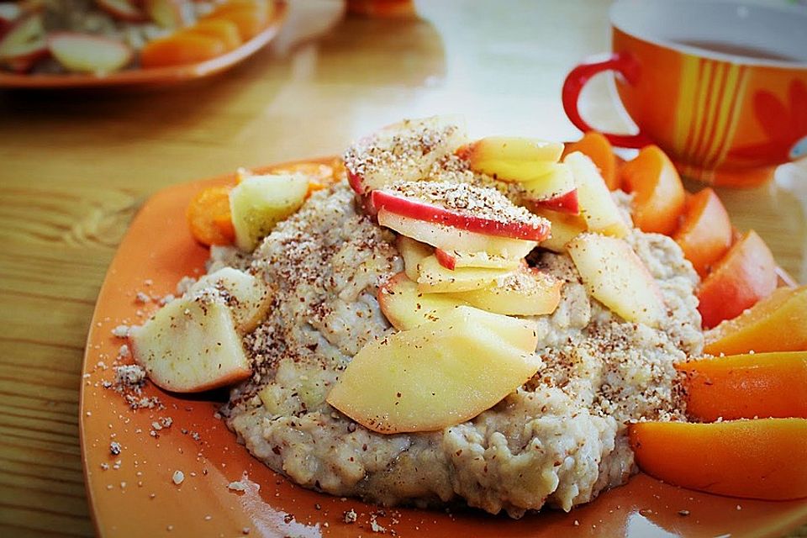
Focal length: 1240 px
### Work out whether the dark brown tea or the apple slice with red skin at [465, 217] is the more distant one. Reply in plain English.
Ranking the dark brown tea and the apple slice with red skin at [465, 217] by depth, the farther comes out as the dark brown tea.

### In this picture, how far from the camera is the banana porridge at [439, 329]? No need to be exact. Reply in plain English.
From the look of it, the banana porridge at [439, 329] is 30 cm from the camera.

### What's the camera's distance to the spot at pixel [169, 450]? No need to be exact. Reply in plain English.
Relative to the camera, the spot at pixel [169, 450] sits at a depth of 30 cm.

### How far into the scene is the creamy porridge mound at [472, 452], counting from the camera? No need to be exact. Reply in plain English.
The creamy porridge mound at [472, 452] has a depth from the camera of 29 cm.

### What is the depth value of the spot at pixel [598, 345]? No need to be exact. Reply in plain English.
In this image, the depth of the spot at pixel [598, 345] is roughly 32 cm.

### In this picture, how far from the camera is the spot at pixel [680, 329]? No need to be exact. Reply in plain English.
The spot at pixel [680, 329] lies at roughly 33 cm from the camera.

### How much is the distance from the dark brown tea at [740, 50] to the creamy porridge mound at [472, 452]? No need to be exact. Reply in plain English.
The real-world distance between the dark brown tea at [740, 50] and the creamy porridge mound at [472, 452] is approximately 26 cm.

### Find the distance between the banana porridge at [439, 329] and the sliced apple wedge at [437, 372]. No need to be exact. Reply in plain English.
As the crow flies, the banana porridge at [439, 329] to the sliced apple wedge at [437, 372] is 1 cm.

